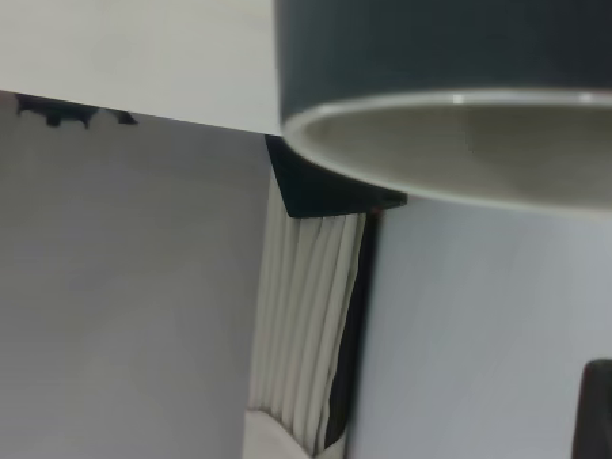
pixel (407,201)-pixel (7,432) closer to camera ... pixel (407,201)
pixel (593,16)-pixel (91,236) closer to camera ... pixel (593,16)
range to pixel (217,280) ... 127 cm
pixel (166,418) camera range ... 123 cm
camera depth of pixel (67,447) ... 120 cm
